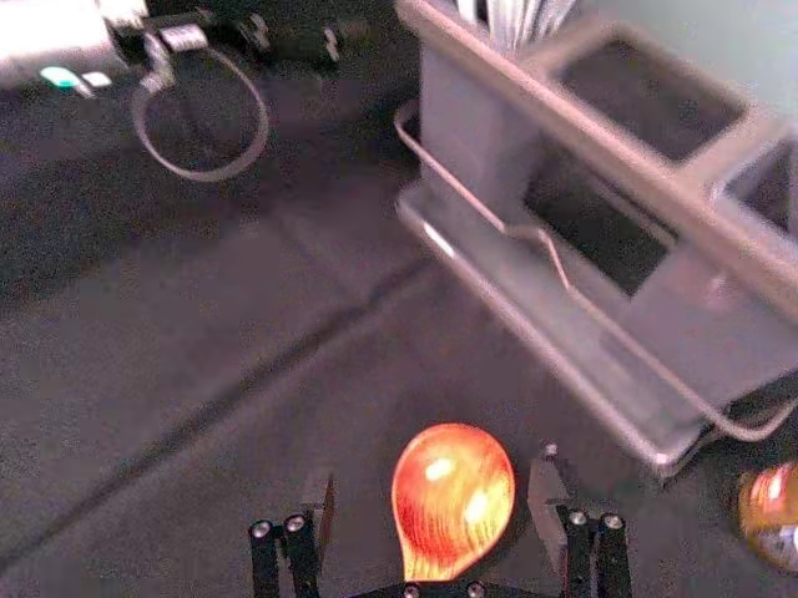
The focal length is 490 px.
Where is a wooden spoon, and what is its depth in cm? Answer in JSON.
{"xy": [453, 495], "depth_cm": 25.2}
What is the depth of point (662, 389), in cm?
25.2
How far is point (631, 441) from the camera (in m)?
0.268
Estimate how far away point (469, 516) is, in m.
0.247
